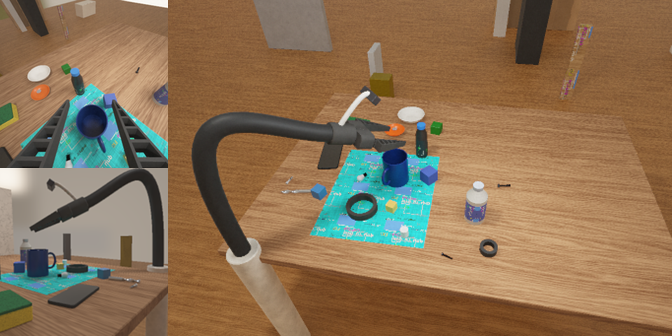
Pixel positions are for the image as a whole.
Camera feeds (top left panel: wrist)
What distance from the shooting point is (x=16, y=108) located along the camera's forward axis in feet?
1.26

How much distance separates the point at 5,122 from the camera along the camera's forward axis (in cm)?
32.9

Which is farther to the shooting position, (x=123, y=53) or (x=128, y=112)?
(x=123, y=53)

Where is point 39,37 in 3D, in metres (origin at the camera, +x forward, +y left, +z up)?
(2.086, 1.039, 1.105)

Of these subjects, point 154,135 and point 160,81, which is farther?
point 160,81

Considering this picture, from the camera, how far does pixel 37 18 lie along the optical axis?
1.85 metres

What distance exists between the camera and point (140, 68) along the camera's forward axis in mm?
447

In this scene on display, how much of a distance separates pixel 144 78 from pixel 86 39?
0.51m

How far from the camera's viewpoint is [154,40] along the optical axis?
1.931 feet

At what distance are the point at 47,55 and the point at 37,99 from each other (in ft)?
1.12

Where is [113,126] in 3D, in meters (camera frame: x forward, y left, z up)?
(0.302, -0.108, -0.155)

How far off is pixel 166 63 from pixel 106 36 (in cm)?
45.3

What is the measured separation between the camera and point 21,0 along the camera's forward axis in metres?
1.65

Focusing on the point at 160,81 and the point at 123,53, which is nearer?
the point at 160,81

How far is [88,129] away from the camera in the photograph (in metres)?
0.30

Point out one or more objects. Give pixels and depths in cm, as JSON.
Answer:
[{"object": "bulb", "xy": [68, 162], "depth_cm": 24.7}, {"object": "mug", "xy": [92, 123], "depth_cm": 31.1}, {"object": "bottle", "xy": [77, 82], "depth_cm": 30.7}, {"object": "block", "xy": [108, 100], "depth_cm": 31.5}, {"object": "bowl", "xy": [41, 94], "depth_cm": 41.0}]

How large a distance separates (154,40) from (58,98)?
780 mm

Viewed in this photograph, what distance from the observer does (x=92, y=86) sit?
1.343 ft
